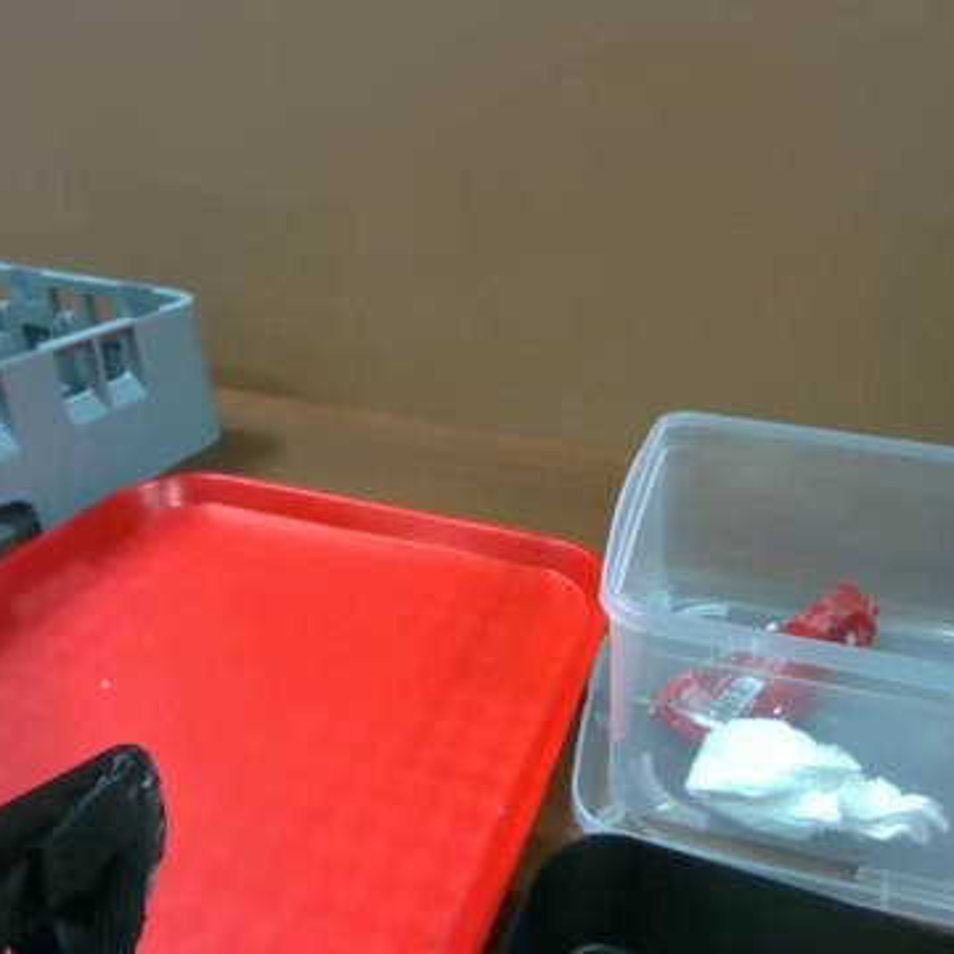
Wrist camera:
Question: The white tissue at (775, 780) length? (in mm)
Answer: 71

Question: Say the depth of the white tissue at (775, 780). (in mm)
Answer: 295

